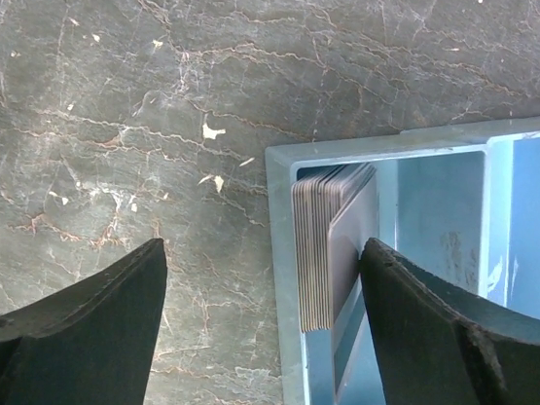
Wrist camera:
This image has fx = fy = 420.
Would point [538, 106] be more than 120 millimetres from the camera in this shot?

yes

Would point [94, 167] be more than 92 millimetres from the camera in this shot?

yes

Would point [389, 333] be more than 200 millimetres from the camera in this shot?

no

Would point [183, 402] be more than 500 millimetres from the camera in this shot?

no

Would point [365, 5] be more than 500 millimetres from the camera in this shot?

no

